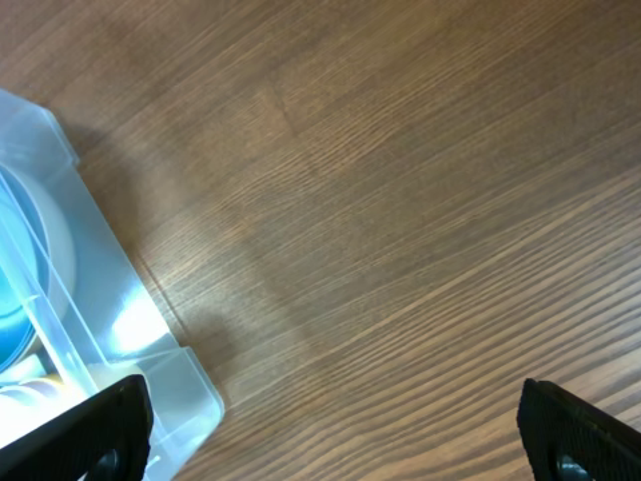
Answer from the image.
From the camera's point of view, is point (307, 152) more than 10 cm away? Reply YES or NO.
YES
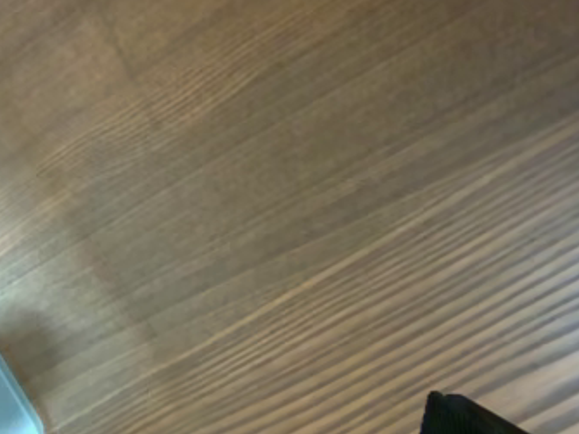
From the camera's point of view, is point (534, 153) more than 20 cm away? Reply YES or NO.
YES
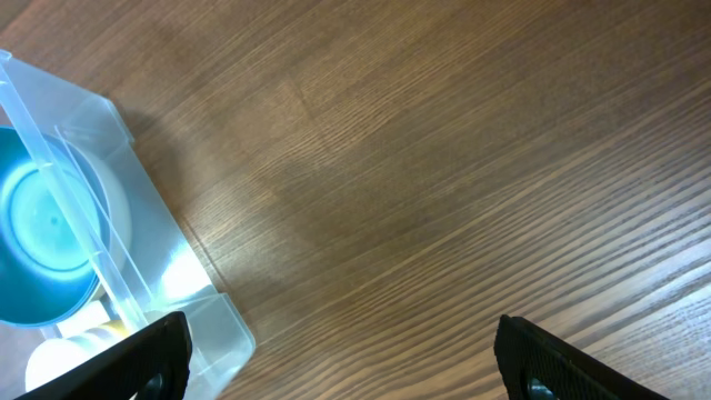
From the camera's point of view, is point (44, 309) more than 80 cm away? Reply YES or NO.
NO
